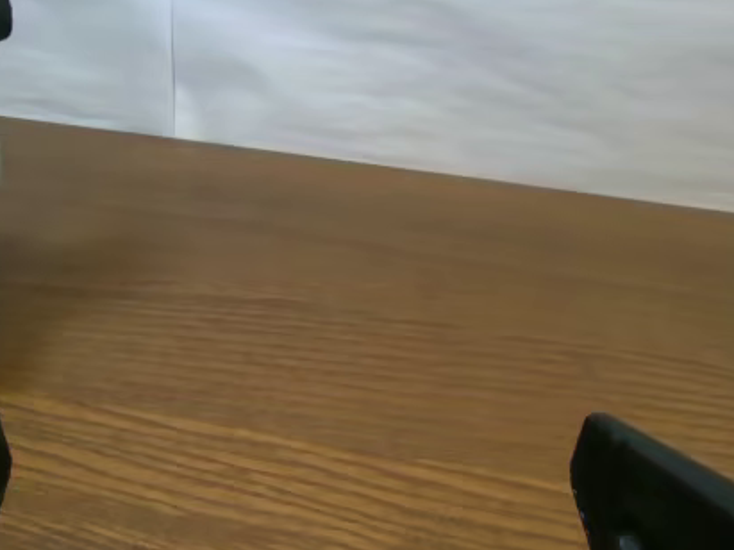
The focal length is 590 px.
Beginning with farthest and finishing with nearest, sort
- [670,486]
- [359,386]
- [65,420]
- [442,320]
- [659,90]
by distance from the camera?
[659,90], [442,320], [359,386], [65,420], [670,486]

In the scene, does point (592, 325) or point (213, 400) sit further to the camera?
point (592, 325)

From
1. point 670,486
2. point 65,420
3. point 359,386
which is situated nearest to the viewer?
point 670,486

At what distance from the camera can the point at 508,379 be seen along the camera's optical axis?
383mm

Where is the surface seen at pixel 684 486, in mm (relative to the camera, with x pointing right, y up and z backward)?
(39, -26, -79)

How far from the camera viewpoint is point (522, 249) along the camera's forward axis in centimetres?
52.5

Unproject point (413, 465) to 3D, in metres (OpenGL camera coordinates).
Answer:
(0.023, -0.099, -0.313)

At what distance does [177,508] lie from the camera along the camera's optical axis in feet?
0.872

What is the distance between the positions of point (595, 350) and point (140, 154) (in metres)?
0.454

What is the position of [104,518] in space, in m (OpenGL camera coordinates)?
(-0.120, -0.112, -0.254)

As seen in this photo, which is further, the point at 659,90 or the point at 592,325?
the point at 659,90

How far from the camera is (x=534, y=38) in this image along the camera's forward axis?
0.563 meters

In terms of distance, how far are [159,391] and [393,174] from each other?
37.5 cm

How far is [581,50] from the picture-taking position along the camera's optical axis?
56.8 cm

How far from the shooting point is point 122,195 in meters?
0.503

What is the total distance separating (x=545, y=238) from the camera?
55.0 cm

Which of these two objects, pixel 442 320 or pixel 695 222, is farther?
pixel 695 222

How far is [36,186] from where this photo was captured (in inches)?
19.55

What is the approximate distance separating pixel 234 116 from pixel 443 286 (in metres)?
0.309

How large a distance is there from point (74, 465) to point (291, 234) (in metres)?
0.264

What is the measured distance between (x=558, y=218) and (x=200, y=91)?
383 mm

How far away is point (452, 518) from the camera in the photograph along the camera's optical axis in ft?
0.955

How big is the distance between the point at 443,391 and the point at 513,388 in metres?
0.046
